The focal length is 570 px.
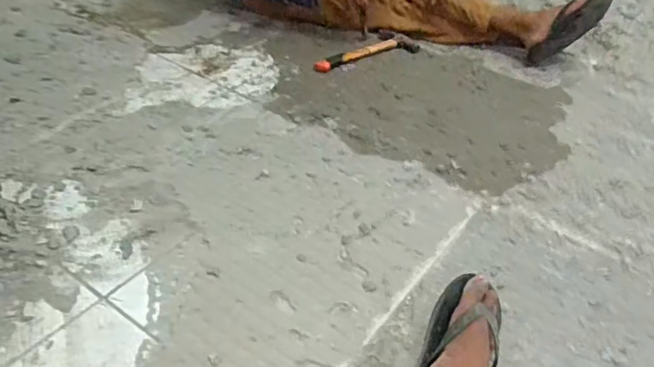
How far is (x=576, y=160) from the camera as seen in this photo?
4.172ft

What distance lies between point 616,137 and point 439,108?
1.369 ft

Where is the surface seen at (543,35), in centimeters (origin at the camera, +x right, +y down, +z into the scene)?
(58.7, -40.2, 155.8)

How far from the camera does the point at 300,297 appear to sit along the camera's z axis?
920 millimetres

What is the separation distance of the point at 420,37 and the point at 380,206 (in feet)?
2.43

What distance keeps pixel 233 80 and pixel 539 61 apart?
83.6 cm

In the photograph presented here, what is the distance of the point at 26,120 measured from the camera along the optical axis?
4.023 feet

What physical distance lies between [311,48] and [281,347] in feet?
3.15

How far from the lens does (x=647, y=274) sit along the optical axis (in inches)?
39.71

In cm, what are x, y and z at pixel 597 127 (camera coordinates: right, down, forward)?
(64.9, -13.4, 138.1)

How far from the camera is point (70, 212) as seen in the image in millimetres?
1031

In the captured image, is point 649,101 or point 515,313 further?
point 649,101

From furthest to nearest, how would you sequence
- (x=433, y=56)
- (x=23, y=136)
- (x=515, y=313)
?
(x=433, y=56)
(x=23, y=136)
(x=515, y=313)

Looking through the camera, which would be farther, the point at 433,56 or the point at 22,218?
the point at 433,56

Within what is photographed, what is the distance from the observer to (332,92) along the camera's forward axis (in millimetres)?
1410

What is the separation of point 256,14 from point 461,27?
1.945ft

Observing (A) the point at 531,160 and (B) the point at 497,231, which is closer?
(B) the point at 497,231

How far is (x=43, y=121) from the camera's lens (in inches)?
48.26

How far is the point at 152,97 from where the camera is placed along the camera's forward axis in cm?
134.3

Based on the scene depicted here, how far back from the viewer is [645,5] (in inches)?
77.64

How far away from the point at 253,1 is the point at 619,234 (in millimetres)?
1170

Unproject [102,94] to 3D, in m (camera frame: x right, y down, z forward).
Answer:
(-0.520, -0.206, 1.329)

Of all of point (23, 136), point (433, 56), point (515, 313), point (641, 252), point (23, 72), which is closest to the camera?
point (515, 313)
